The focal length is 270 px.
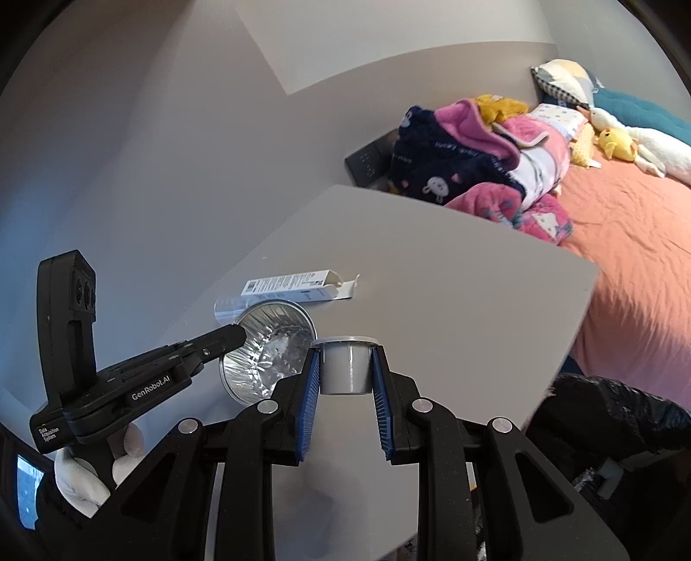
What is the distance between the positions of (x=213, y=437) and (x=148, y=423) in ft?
1.31

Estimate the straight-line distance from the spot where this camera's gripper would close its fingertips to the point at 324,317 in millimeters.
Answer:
167

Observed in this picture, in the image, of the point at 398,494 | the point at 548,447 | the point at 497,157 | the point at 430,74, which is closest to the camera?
the point at 398,494

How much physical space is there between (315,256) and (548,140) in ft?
2.33

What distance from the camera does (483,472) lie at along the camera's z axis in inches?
2.20

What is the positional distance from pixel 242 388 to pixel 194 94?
451 mm

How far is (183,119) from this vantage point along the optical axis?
12.08 inches

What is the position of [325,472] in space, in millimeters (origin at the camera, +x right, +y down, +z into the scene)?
(-17, 150, 180)

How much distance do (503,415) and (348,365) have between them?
136 mm

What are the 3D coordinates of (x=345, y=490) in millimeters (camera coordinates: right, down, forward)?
(-1, 156, 163)

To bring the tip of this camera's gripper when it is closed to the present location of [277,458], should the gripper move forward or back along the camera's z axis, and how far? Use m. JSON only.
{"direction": "back", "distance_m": 0.066}

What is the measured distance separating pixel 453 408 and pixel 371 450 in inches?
2.82

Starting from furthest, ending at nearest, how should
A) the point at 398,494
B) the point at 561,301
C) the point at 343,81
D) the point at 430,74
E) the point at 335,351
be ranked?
the point at 430,74 → the point at 343,81 → the point at 561,301 → the point at 398,494 → the point at 335,351

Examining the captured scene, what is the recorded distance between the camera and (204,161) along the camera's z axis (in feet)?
1.20

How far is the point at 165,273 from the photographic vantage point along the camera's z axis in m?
0.40

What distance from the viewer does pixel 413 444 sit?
2.53 inches

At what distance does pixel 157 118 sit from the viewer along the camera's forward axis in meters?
0.28

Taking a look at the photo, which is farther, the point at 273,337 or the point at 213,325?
the point at 213,325

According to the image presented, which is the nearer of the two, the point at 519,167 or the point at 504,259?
the point at 504,259

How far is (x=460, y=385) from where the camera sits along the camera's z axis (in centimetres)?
18.5

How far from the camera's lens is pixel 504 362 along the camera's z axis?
0.18m

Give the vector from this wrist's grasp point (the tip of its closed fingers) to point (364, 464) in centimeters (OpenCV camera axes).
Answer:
(1.3, 9.9, 4.5)

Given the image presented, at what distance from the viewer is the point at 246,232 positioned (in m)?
0.47

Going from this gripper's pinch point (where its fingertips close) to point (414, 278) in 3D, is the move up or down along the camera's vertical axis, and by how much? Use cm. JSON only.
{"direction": "up", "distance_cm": 4.9}

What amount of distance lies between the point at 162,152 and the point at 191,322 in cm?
30.6

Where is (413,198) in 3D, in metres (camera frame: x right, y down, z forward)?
(0.133, -0.184, 0.495)
